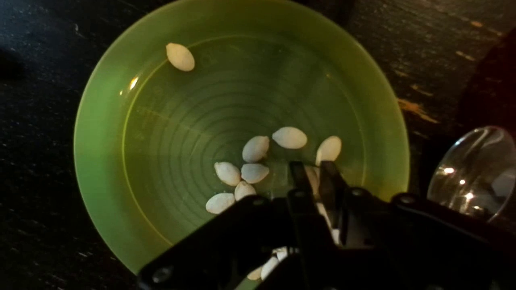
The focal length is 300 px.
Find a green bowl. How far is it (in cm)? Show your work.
Pixel: (285, 73)
Edge pixels: (75, 160), (381, 71)
Size in pixels = sqrt((381 - 75)^2 + (160 - 71)^2) = 319 px
Physical size ≈ 18.5 cm
Distance from the camera = focal length * physical size / size in pixels = 300 * 18.5 / 319 = 17.4 cm
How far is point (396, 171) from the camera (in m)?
0.17
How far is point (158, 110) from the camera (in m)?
0.18
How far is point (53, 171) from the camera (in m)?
0.20
